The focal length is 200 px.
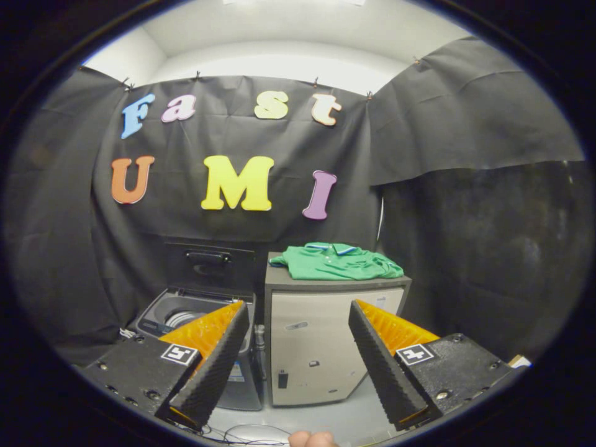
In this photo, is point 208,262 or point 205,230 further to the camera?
point 205,230

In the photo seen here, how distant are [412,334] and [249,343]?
522 mm

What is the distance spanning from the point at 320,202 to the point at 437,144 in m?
0.688

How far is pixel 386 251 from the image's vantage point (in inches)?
39.59

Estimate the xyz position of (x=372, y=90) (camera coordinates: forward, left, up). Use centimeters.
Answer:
(108.6, -55.1, 114.4)

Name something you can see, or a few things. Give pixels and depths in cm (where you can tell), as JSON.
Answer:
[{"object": "dark top-loading washing machine", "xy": [191, 316]}, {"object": "grey box-shaped cabinet", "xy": [321, 347], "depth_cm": 46.0}, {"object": "folded green polo shirt", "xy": [335, 261], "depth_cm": 57.8}]

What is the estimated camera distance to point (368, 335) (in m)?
0.095

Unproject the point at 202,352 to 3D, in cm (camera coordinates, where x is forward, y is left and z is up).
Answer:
(7.1, 4.9, -7.4)

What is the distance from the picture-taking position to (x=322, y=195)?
106.7 cm

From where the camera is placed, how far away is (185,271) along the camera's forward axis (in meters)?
0.664

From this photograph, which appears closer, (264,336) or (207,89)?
(264,336)

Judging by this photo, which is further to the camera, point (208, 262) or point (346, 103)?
point (346, 103)

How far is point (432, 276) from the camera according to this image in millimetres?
680

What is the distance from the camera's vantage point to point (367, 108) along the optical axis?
3.624 feet

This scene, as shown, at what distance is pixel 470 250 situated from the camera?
0.502 meters

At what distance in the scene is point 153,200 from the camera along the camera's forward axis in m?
0.893

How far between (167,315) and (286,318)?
0.494 metres

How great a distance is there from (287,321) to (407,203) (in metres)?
0.804
